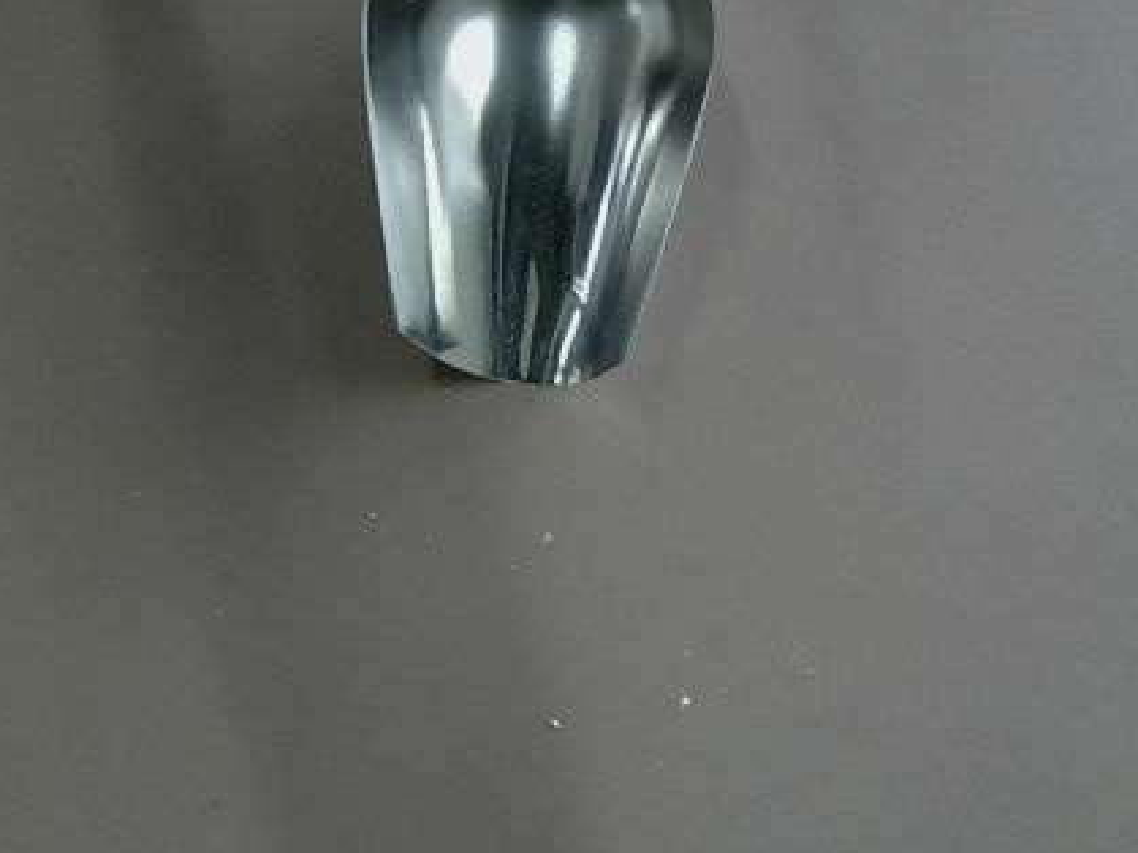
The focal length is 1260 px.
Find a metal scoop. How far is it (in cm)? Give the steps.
Pixel: (539, 150)
Opposite edges: (362, 35), (712, 35)
Size in the image = 712 − 362 = 350 px
Real size ≈ 9.7 cm
Depth = focal length × real size / size in the image = 1260 × 9.7 / 350 = 34.9 cm
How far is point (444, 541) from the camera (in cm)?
38.1
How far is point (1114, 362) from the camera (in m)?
0.378
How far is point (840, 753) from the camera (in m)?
0.377
